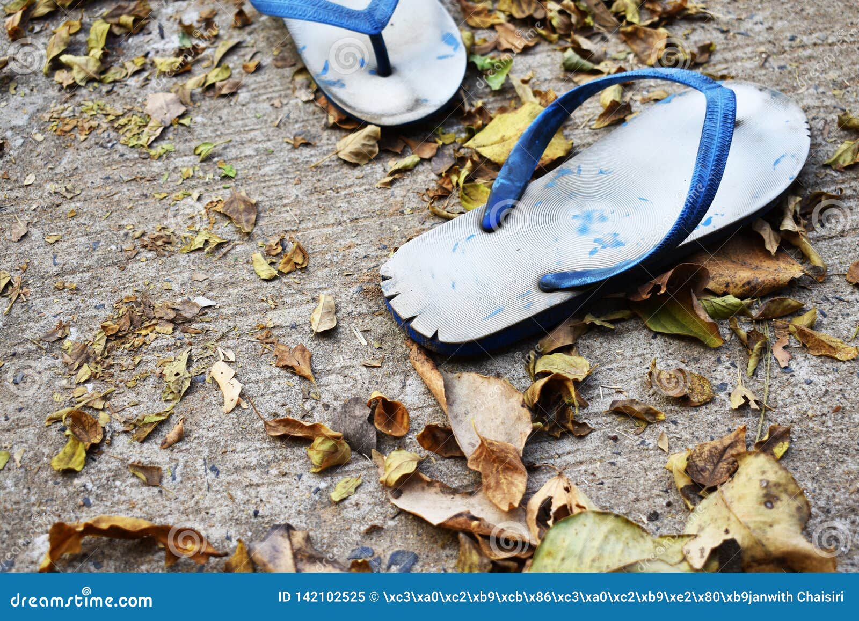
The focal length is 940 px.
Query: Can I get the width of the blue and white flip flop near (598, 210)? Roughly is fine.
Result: about 107 mm
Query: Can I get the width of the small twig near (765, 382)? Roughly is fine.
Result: about 3 mm
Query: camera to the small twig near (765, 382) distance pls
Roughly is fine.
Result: about 488 mm
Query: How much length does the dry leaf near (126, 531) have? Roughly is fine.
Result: about 83 mm
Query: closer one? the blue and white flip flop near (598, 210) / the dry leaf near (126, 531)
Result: the dry leaf
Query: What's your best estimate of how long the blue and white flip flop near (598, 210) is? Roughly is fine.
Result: about 257 mm
